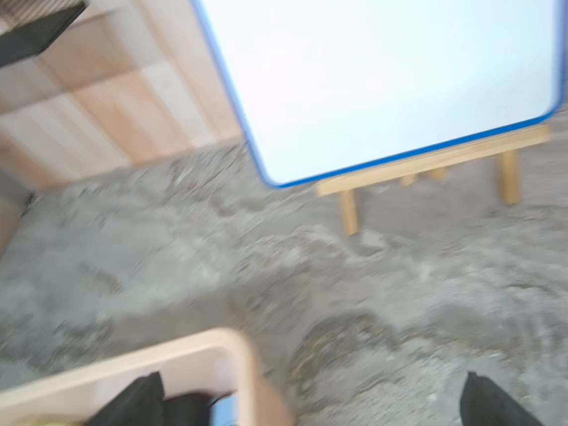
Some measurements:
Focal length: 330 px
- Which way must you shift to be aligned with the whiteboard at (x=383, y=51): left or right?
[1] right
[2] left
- [1] right
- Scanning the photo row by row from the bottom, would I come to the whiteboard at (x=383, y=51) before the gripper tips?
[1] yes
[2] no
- [2] no
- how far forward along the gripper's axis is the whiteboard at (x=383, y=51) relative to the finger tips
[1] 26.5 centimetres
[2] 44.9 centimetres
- [1] 26.5 centimetres
